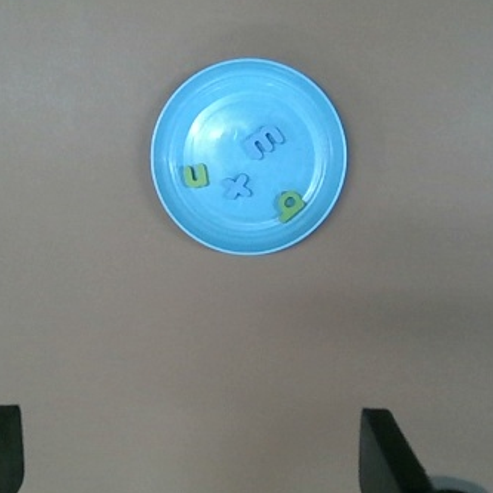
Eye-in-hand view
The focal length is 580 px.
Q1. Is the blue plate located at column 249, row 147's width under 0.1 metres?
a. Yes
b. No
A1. b. No

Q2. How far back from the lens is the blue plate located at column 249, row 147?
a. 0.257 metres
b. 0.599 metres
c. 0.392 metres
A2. b. 0.599 metres

